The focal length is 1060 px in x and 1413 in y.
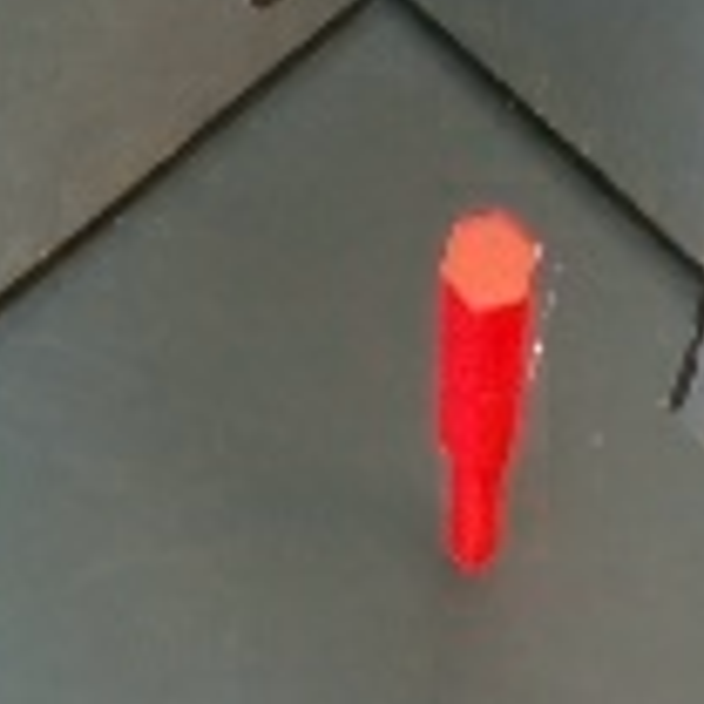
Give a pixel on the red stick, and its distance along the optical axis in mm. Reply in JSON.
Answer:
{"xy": [477, 382], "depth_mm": 254}

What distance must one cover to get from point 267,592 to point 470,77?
0.183 meters

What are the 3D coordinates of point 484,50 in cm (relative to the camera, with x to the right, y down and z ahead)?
(5.2, -8.9, 41.4)

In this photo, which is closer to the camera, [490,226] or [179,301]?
[490,226]

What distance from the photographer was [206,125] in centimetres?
41.3

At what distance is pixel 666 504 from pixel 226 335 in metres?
0.152

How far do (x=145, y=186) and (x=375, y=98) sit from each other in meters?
0.092

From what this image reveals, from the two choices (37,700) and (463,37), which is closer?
(37,700)

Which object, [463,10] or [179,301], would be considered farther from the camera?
[463,10]

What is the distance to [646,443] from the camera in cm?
33.8

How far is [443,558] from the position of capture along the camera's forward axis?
323 mm

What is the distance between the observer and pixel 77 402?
357 mm

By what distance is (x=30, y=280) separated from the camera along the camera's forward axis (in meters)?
0.382

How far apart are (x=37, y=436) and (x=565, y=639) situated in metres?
0.175

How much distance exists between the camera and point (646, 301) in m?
0.365

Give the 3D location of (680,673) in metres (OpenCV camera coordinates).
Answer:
(0.096, 0.070, 0.302)

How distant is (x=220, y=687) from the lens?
308 mm

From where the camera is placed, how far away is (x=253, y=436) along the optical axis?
347 mm
